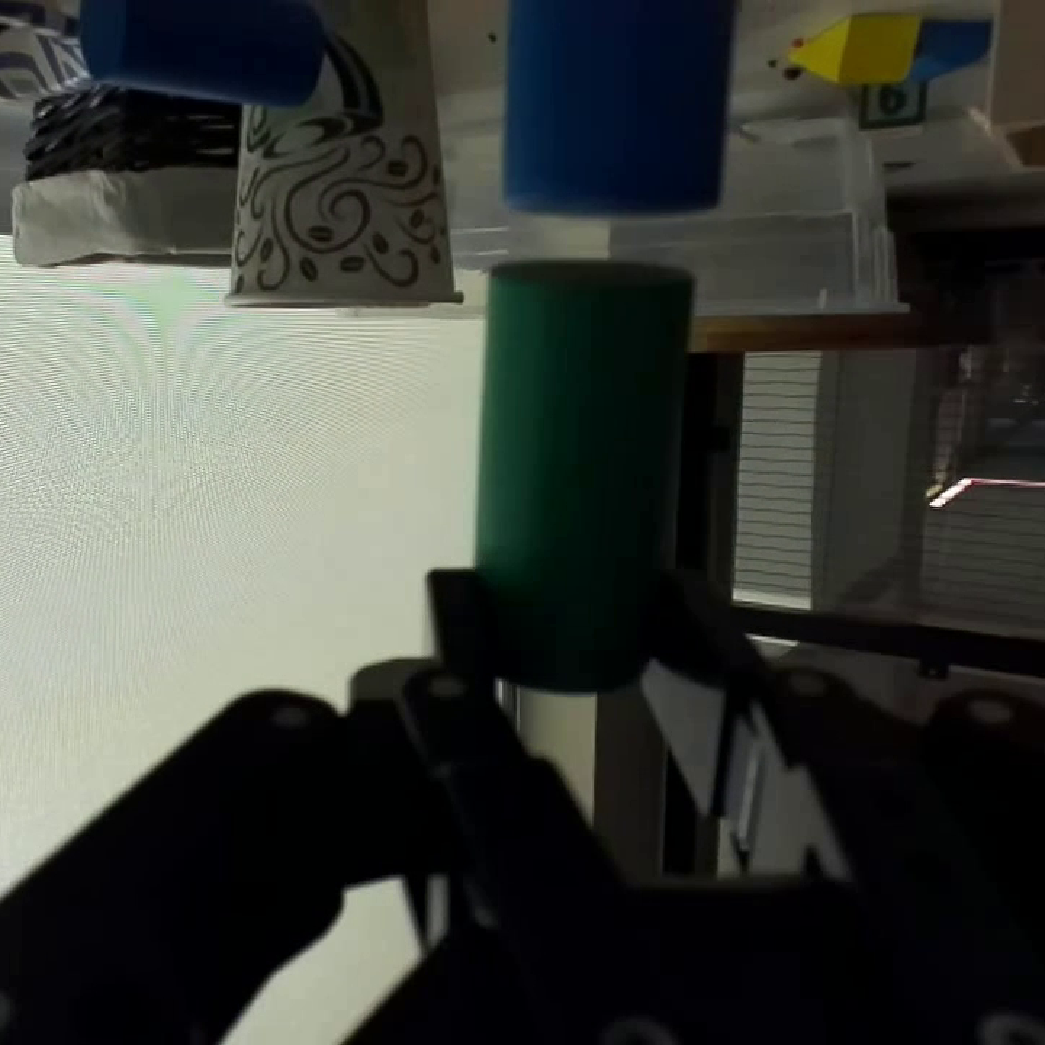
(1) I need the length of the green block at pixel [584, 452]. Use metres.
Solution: The length of the green block at pixel [584, 452] is about 0.060 m.
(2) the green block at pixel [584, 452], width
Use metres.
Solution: Width-wise, the green block at pixel [584, 452] comes in at 0.028 m.
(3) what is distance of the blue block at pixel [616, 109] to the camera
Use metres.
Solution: From the lens, the blue block at pixel [616, 109] is about 0.133 m away.
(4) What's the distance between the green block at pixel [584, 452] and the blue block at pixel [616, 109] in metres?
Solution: The distance separating the green block at pixel [584, 452] and the blue block at pixel [616, 109] is roughly 0.043 m.
